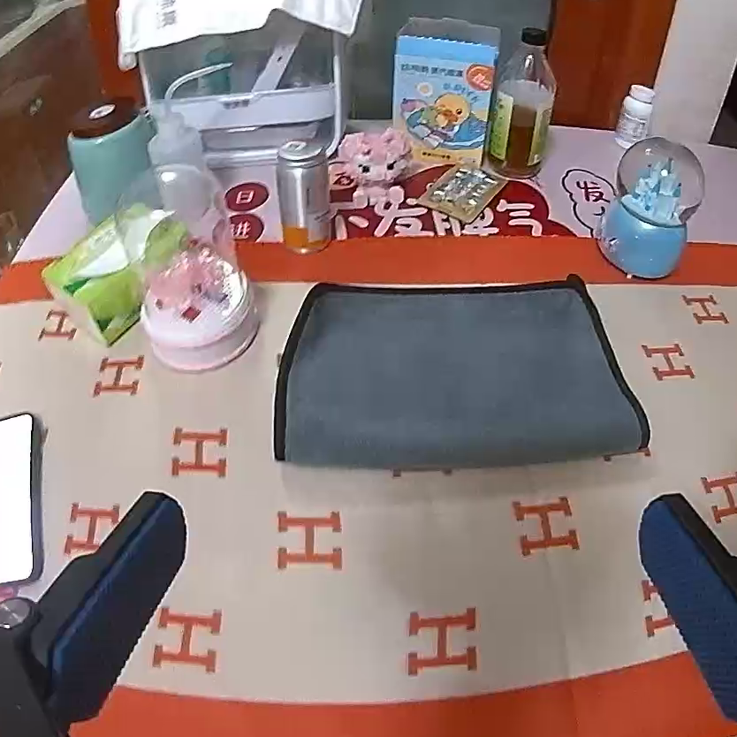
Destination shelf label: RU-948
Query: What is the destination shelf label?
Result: The destination shelf label is RU-948.
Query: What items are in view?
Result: There is a folded grey cloth, a phone, a can, a snow globe, a pink domed ornament, a green tissue pack, bottles and a duck-print box.
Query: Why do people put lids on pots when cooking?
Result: A lid traps heat and steam, so food cooks faster and loses less moisture.
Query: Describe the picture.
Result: A folded grey cloth with black edging lies on an H-patterned table cover between two gripper fingers, with bottles, ornaments and other household items behind it.
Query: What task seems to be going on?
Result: Folding or unfolding a cloth
Query: Please estimate the real-world length of the object at x=455, y=378, taking its longest visible dimension. Measure in cm. Round it.
Result: 30
